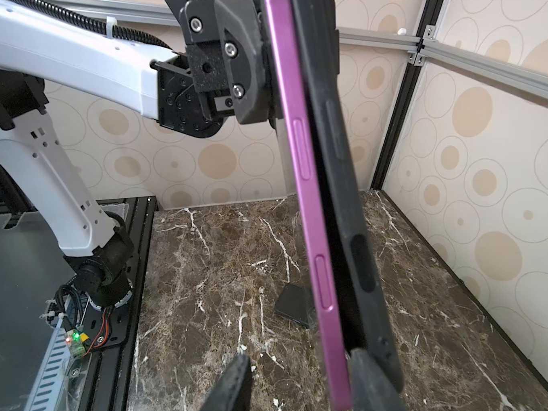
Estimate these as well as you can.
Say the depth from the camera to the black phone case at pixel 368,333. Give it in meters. Depth: 0.087 meters.
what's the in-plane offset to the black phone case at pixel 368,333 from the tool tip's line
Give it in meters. 0.022 meters to the right and 0.015 meters up, roughly.
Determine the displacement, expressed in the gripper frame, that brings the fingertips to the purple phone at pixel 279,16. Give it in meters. Looks like 0.005 meters to the left, 0.100 meters up and 0.034 meters forward.
